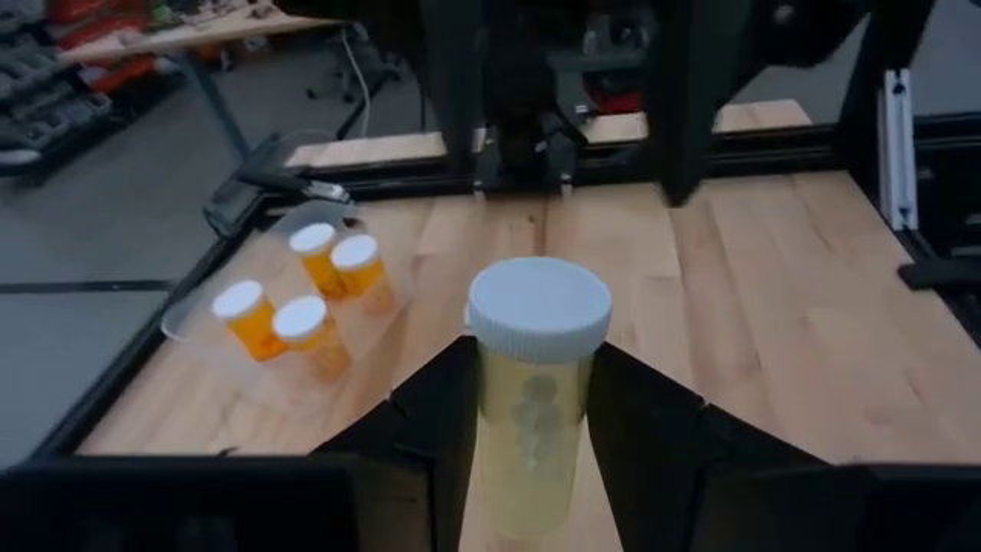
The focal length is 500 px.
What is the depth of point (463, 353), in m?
0.10
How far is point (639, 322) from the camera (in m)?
0.43
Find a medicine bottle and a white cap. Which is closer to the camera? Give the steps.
Medicine bottle: pixel (242, 308), depth ≈ 43.1 cm
White cap: pixel (540, 305), depth ≈ 8.8 cm
Depths: 8.8 < 43.1
Answer: white cap
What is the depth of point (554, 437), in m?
0.10
